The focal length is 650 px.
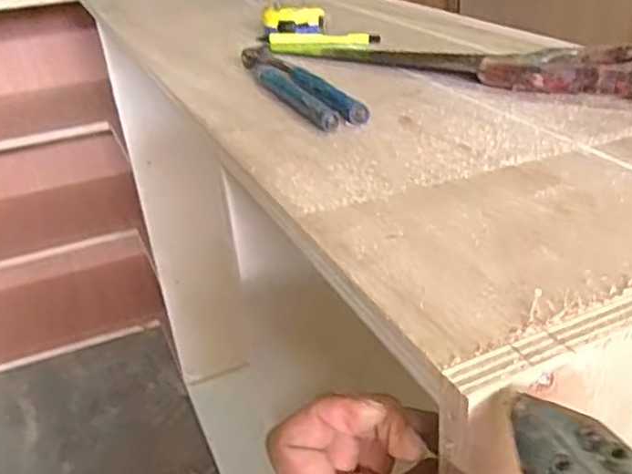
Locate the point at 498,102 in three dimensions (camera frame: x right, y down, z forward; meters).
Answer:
(0.143, -0.105, 0.501)

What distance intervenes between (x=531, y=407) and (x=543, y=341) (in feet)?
0.133

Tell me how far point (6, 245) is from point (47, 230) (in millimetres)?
100

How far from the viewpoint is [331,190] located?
1.253 ft

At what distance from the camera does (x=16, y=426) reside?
1.388 meters

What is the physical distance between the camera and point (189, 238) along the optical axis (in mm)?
1291

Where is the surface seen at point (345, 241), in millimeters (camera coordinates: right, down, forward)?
(15, 2, 328)

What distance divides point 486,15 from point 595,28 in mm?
384

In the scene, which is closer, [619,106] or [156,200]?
[619,106]

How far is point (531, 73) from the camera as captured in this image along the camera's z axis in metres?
0.499

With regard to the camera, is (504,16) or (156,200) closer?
(156,200)

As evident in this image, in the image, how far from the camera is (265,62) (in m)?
0.606

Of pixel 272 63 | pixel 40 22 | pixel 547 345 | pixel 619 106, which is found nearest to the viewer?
pixel 547 345

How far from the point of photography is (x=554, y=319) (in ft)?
0.843

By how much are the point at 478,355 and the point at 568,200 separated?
5.63 inches

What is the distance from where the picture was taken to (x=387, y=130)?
0.464 metres

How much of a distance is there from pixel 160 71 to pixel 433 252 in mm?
429

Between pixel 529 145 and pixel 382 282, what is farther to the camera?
pixel 529 145

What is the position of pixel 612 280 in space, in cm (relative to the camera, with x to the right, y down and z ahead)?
(12.9, 1.9, 27.7)

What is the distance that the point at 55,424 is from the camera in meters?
1.390

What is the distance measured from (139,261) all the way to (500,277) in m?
1.637

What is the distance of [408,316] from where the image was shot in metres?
0.268

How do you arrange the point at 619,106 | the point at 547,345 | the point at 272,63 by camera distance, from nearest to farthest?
the point at 547,345 < the point at 619,106 < the point at 272,63
